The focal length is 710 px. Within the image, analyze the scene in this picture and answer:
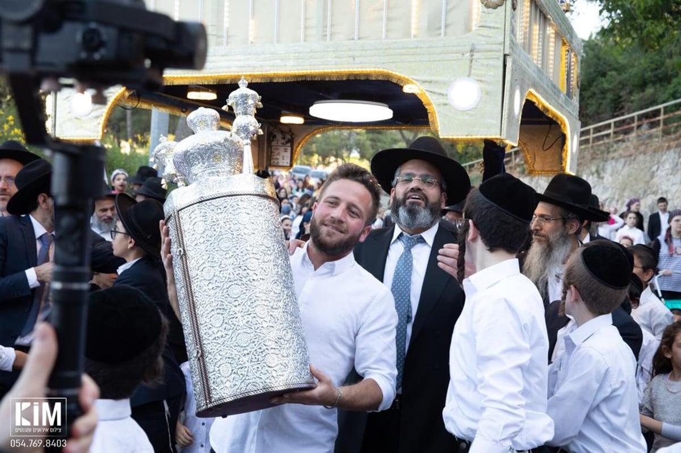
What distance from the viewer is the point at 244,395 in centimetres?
233

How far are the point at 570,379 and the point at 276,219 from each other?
1.53m

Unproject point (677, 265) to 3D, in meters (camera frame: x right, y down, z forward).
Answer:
(4.79, 0.55, 10.12)

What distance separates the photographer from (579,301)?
3365 mm

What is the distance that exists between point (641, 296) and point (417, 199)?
118 inches

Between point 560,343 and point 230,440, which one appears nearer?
point 230,440

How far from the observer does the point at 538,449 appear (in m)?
2.90

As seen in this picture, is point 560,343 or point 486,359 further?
point 560,343

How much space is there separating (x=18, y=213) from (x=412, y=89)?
3340mm

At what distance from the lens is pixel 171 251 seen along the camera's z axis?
2648mm

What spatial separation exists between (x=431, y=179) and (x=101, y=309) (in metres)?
2.34

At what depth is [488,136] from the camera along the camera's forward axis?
18.6ft

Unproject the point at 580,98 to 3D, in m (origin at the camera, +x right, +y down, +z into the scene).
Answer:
(11.24, -6.00, 33.31)

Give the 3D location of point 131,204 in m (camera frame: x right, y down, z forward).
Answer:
(-1.38, -0.14, 4.70)

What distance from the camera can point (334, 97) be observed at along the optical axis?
27.8ft

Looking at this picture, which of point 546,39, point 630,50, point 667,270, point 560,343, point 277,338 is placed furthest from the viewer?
point 630,50

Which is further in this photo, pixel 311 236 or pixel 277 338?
pixel 311 236

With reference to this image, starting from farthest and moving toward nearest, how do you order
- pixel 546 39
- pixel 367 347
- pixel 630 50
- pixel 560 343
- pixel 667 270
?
pixel 630 50 > pixel 667 270 > pixel 546 39 > pixel 560 343 > pixel 367 347

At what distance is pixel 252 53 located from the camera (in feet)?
21.0

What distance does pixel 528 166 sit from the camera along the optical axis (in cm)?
991

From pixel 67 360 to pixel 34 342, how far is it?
6cm

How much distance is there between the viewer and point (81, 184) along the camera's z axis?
1.14 meters

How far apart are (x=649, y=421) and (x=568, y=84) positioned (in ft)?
17.1
